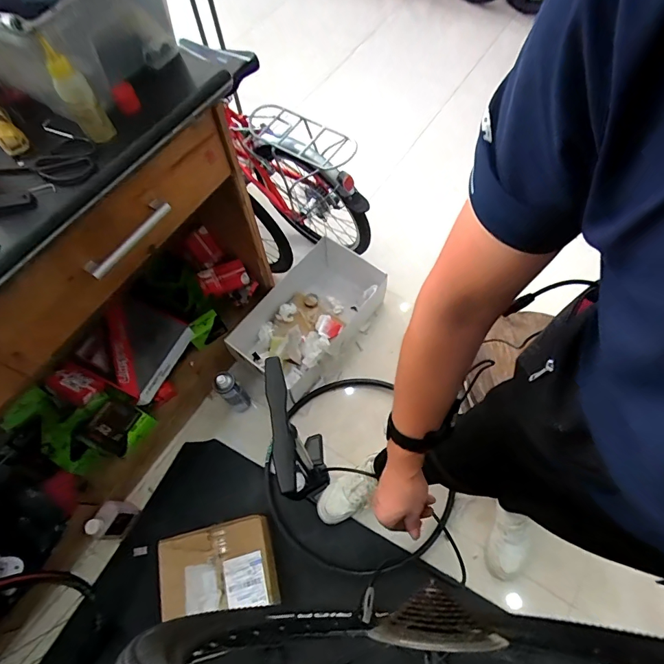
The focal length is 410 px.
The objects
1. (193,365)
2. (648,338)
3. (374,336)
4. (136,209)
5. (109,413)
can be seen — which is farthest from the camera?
(374,336)

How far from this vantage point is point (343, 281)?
153.8 cm

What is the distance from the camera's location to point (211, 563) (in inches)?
41.66

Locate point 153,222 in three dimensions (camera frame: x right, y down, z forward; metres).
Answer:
(-0.327, -0.201, 0.765)

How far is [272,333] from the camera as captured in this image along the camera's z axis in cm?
143.5

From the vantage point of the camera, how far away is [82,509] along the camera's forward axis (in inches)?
43.05

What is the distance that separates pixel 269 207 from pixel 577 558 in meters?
1.56

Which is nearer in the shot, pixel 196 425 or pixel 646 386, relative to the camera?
pixel 646 386

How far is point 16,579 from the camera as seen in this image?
2.855 feet

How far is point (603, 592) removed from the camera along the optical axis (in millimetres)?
1128

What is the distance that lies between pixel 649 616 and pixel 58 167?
1655 millimetres

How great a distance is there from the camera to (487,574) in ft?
3.78

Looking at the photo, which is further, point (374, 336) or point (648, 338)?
point (374, 336)

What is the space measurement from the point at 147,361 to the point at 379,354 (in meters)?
0.72

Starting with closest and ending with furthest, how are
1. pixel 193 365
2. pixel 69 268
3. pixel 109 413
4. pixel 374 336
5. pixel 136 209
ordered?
pixel 69 268, pixel 136 209, pixel 109 413, pixel 193 365, pixel 374 336

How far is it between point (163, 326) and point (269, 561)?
72.9 cm

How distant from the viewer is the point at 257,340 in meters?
1.45

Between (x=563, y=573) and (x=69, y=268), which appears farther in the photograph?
(x=563, y=573)

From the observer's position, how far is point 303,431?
134.0 cm

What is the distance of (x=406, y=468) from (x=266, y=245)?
985mm

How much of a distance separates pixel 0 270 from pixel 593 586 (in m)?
1.56

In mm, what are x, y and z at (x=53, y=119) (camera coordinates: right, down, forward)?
(-428, -327, 649)

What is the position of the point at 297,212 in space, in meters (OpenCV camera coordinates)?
(-0.119, -0.417, 1.443)
